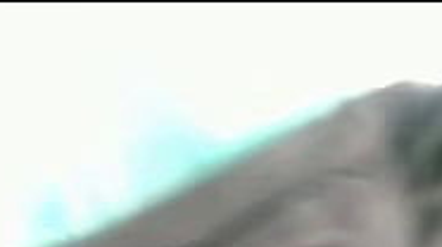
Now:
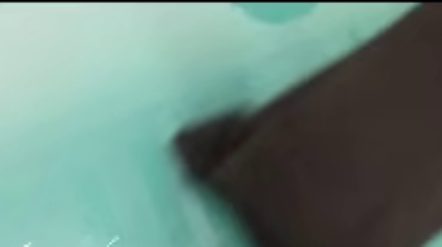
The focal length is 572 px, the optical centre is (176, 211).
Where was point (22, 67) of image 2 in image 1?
out of view
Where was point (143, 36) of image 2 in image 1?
out of view
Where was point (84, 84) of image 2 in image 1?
out of view
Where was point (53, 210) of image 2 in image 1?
out of view
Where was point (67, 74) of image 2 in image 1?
out of view
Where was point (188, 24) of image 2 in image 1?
out of view
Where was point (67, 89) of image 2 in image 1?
out of view
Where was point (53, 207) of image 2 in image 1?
out of view
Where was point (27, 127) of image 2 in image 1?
out of view
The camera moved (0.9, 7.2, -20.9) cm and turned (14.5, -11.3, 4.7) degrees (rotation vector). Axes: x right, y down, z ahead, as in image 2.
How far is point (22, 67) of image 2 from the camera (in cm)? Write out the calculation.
Same point in image 1: out of view, so can't triangulate
Estimated depth ≈ 55.1 cm
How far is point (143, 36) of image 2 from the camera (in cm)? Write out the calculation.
Same point in image 1: out of view, so can't triangulate
Estimated depth ≈ 55.4 cm
